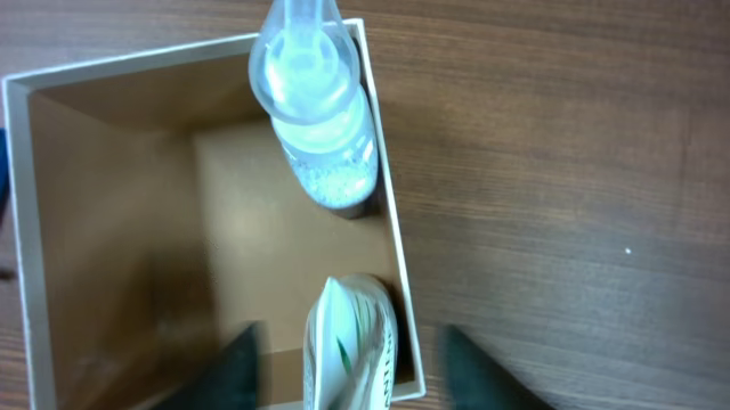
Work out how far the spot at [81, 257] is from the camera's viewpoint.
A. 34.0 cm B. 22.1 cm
B. 22.1 cm
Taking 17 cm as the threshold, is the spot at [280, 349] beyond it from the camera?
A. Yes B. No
A. Yes
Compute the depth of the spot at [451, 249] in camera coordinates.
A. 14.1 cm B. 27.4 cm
B. 27.4 cm
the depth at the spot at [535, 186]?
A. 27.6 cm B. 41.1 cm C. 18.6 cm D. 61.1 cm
A. 27.6 cm
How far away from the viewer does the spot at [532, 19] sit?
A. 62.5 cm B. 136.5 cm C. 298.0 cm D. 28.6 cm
D. 28.6 cm
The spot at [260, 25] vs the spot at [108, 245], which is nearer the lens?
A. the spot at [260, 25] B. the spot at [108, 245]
B. the spot at [108, 245]
